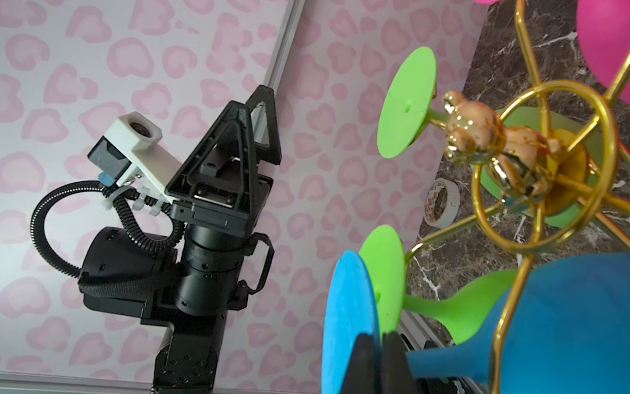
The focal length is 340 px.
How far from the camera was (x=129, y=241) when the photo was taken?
1.126 ft

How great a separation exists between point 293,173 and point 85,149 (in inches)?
14.49

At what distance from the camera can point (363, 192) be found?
2.560ft

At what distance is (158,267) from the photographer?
34.4 centimetres

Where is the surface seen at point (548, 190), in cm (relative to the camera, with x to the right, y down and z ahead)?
(8.8, -0.2, 11.5)

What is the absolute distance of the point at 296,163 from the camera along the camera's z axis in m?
0.745

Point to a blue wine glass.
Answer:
(628, 359)

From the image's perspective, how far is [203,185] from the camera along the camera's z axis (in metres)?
0.278

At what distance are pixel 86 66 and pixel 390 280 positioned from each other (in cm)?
68.9

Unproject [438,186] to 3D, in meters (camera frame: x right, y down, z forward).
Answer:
(0.260, -0.021, 0.676)

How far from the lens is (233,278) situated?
0.359 m

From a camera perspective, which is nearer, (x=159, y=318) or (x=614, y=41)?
(x=614, y=41)

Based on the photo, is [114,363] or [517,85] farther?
[114,363]

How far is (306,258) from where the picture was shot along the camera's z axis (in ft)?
2.597

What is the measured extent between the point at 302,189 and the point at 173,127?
0.889 feet

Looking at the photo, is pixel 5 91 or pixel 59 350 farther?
pixel 59 350

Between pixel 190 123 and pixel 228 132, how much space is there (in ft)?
1.466

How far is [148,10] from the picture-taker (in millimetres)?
645
